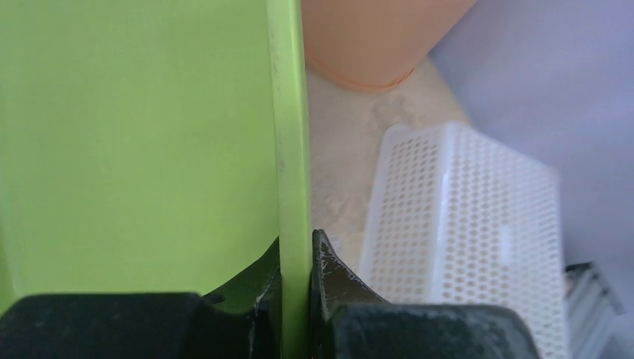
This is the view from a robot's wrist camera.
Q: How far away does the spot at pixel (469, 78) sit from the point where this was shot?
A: Roughly 58.4 cm.
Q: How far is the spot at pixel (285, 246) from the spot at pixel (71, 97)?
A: Close to 18.3 cm.
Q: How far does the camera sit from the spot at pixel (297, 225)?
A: I'd estimate 9.8 cm.
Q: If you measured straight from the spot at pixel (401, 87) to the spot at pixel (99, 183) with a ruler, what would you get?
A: That's roughly 45.3 cm.
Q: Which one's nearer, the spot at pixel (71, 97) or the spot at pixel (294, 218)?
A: The spot at pixel (294, 218) is closer.
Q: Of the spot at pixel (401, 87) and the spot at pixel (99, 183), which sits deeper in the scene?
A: the spot at pixel (401, 87)
